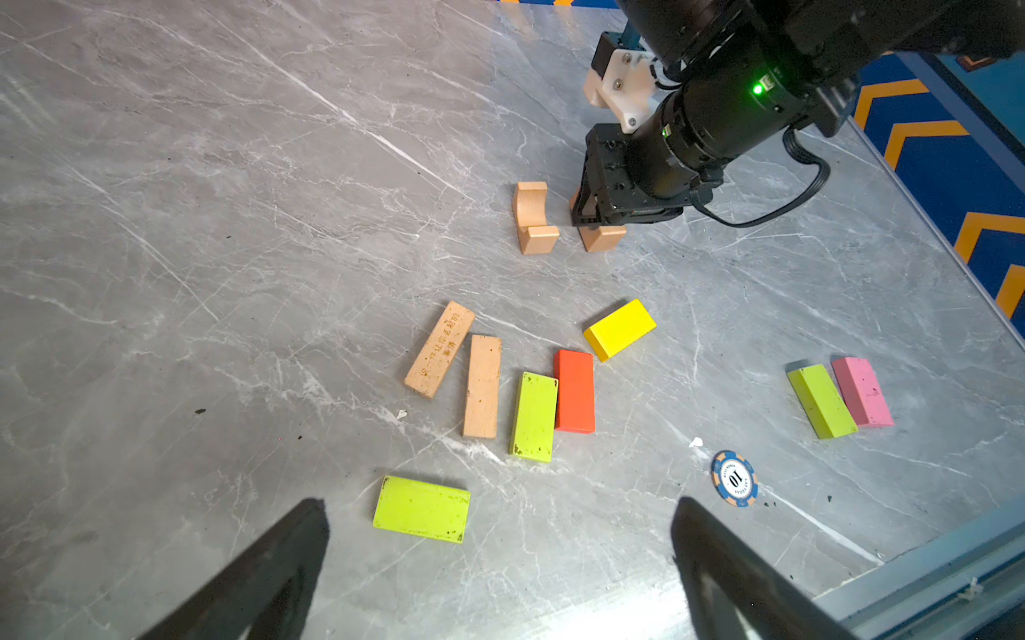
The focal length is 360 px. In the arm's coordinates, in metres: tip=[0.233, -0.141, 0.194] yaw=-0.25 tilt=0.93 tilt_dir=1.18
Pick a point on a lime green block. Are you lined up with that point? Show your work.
Lime green block: at (422, 510)
Going straight down, the gripper lands at: (450, 507)
Gap right in the image ≈ -0.018 m
Gap up in the image ≈ -0.001 m
Image right, in the arm's axes = (cos(yaw), sin(yaw)) = (cos(-0.25), sin(-0.25)) = (0.969, -0.247)
Image up, in the arm's axes = (-sin(yaw), cos(yaw)) = (0.247, 0.969)
Move = gap right * image right + gap up * image up = -0.018 * (0.969, -0.247) + (-0.001) * (0.247, 0.969) = (-0.018, 0.003) m
Target = tip + move = (0.233, -0.141) + (-0.018, 0.003) = (0.215, -0.138) m
Distance to move = sqrt((-0.018)^2 + 0.003^2) = 0.018 m
Lined up (within 0.02 m)? 0.018 < 0.02, so yes
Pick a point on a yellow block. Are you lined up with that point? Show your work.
Yellow block: at (628, 323)
Going straight down, the gripper lands at: (450, 507)
Gap right in the image ≈ 0.152 m
Gap up in the image ≈ 0.136 m
Image right, in the arm's axes = (cos(yaw), sin(yaw)) = (cos(-0.25), sin(-0.25)) = (0.969, -0.247)
Image up, in the arm's axes = (-sin(yaw), cos(yaw)) = (0.247, 0.969)
Move = gap right * image right + gap up * image up = 0.152 * (0.969, -0.247) + 0.136 * (0.247, 0.969) = (0.181, 0.094) m
Target = tip + move = (0.233, -0.141) + (0.181, 0.094) = (0.414, -0.047) m
Distance to move = sqrt(0.181^2 + 0.094^2) = 0.204 m
Lined up (within 0.02 m)? 0.204 >= 0.02, so no
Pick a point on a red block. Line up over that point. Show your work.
Red block: at (574, 365)
Going straight down, the gripper lands at: (450, 507)
Gap right in the image ≈ 0.099 m
Gap up in the image ≈ 0.098 m
Image right, in the arm's axes = (cos(yaw), sin(yaw)) = (cos(-0.25), sin(-0.25)) = (0.969, -0.247)
Image up, in the arm's axes = (-sin(yaw), cos(yaw)) = (0.247, 0.969)
Move = gap right * image right + gap up * image up = 0.099 * (0.969, -0.247) + 0.098 * (0.247, 0.969) = (0.120, 0.071) m
Target = tip + move = (0.233, -0.141) + (0.120, 0.071) = (0.353, -0.070) m
Distance to move = sqrt(0.120^2 + 0.071^2) = 0.139 m
Already lined up (within 0.02 m)? 0.139 >= 0.02, so no
